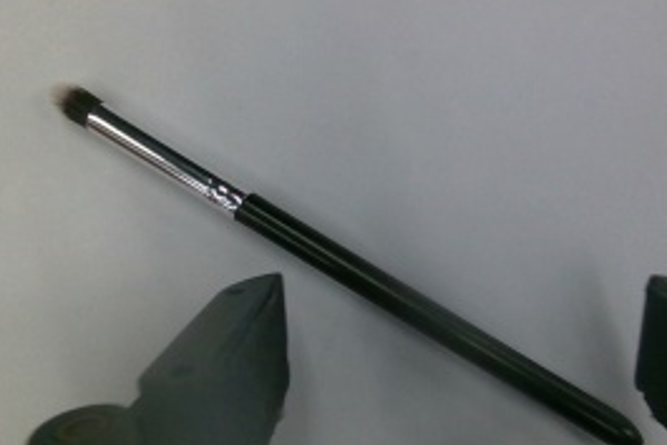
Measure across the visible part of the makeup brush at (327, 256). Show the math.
Physical span ≈ 15.6 cm
Edge pixels: (58, 93), (639, 444)
Span in the image = √((639 − 58)² + (444 − 93)²) = 679 px
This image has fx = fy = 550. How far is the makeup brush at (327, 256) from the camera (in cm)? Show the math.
Depth = focal length × physical span / span in the image = 550 × 15.6 / 679 = 12.6 cm
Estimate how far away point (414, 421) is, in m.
0.127
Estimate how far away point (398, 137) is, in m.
0.126
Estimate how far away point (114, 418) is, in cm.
6.1
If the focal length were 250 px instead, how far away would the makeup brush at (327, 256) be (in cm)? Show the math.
Depth = focal length × physical span / span in the image = 250 × 15.6 / 679 = 5.7 cm
